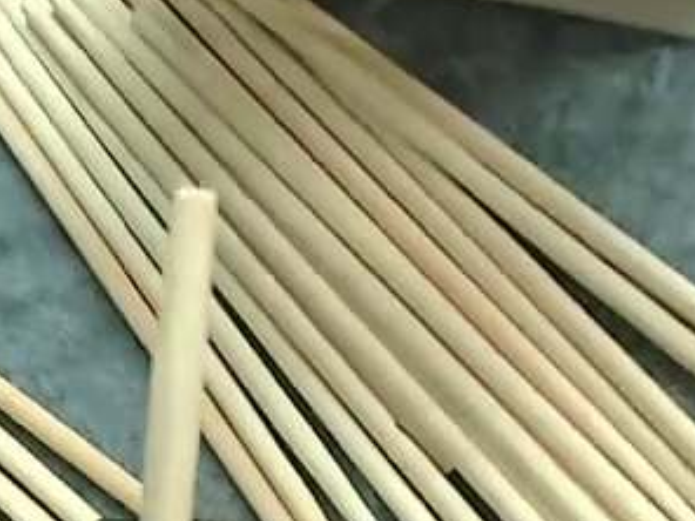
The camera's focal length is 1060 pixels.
### Find the distance between the surface at <393, 310> and the surface at <313, 252>. Tell me briefly.
Looks like 2.1 centimetres.

### Find the distance between the surface at <59, 52> and the surface at <221, 132>. Tell me briefly.
Looks like 4.4 centimetres.

### Find the distance between the surface at <632, 111> and the surface at <555, 489>. Tell me briefly.
Looks like 7.9 centimetres.

### i need the depth for the surface at <555, 489>
Tell me briefly.
About 19.6 centimetres.

